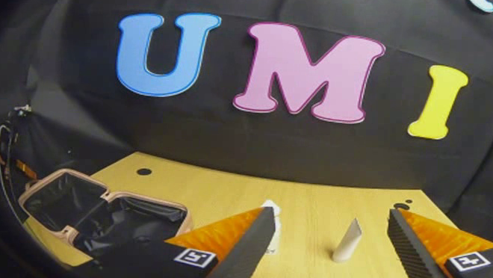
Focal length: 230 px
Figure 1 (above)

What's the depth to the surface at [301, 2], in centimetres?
~50.1 cm
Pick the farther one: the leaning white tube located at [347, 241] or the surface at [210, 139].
the surface at [210, 139]
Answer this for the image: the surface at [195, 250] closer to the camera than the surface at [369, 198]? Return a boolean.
true
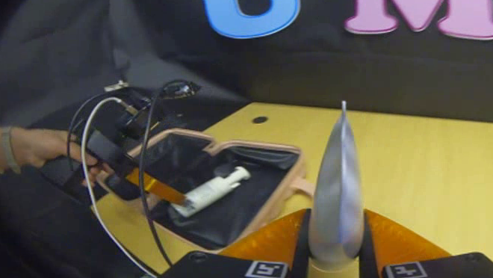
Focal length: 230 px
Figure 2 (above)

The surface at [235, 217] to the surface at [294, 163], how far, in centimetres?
~17.1 cm
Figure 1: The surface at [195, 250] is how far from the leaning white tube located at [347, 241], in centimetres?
~39.7 cm
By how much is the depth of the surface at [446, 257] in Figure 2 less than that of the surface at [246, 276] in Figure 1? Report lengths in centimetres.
4.5 cm
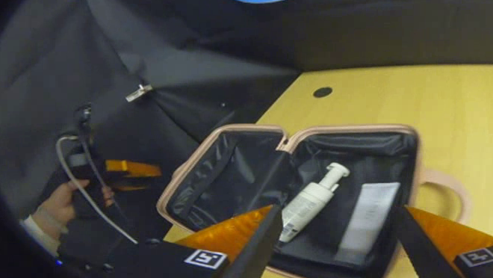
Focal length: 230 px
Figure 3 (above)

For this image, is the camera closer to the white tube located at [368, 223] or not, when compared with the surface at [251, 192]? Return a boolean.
true
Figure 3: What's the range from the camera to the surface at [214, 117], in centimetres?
~72.5 cm
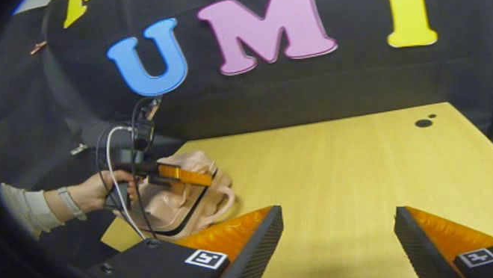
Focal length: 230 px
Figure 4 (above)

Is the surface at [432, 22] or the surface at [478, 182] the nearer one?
the surface at [478, 182]
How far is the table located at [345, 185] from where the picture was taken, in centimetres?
~48.3 cm
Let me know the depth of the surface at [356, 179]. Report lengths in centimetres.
~48.3 cm
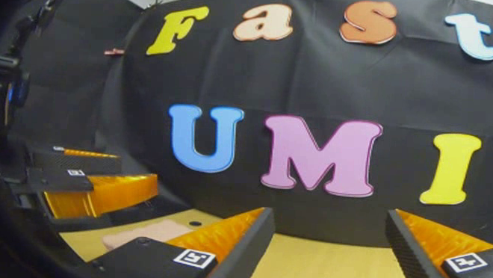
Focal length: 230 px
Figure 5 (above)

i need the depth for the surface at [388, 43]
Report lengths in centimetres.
~57.7 cm
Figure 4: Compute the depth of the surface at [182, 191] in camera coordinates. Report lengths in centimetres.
~50.1 cm
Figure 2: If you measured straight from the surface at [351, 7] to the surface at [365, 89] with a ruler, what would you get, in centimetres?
~27.6 cm
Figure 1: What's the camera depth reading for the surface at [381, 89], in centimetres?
~55.0 cm
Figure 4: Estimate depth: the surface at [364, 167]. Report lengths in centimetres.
~50.7 cm
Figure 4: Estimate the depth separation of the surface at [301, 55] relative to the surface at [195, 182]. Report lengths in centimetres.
~17.8 cm
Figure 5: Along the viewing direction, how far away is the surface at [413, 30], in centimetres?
~52.8 cm
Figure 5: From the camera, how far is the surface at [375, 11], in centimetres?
~59.9 cm
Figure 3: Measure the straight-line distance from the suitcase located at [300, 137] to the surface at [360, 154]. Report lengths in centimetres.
~11.1 cm
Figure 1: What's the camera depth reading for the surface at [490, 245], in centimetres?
~4.3 cm
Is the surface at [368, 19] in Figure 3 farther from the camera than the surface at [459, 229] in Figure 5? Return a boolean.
false
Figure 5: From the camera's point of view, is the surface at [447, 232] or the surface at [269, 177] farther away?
the surface at [269, 177]
